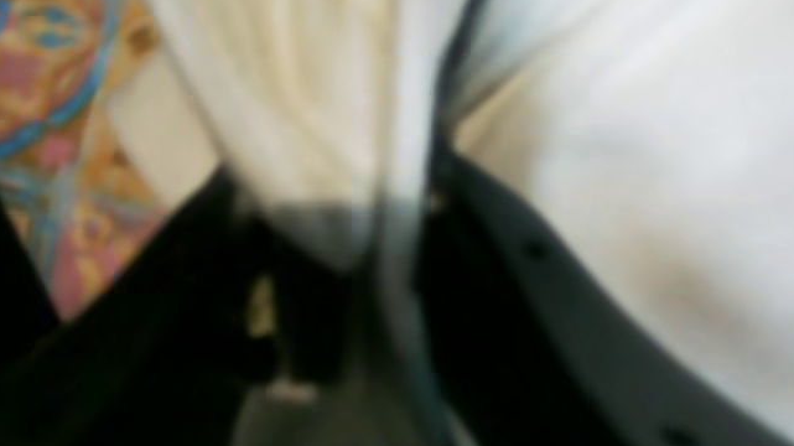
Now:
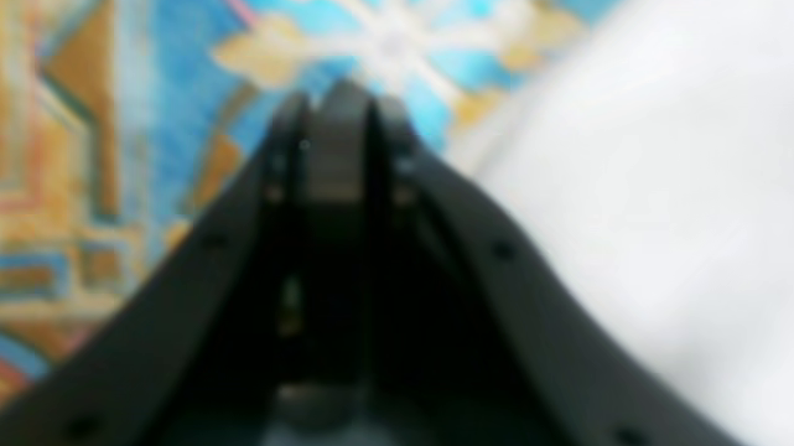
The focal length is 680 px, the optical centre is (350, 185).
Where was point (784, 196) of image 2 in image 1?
out of view
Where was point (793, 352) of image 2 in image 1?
out of view
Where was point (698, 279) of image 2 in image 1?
out of view
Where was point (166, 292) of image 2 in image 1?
on the gripper
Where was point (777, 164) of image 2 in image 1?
out of view
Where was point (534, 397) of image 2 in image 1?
on the gripper
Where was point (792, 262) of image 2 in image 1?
out of view
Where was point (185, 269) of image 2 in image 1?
on the gripper
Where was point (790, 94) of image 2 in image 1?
out of view
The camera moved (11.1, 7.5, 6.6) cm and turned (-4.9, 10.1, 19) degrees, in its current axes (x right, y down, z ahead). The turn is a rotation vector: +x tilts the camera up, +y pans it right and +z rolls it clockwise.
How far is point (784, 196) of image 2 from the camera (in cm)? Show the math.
Same point in image 1: out of view, so can't triangulate
Estimated depth ≈ 11.0 cm
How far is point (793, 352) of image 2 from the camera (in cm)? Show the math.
Same point in image 1: out of view, so can't triangulate
Estimated depth ≈ 11.3 cm
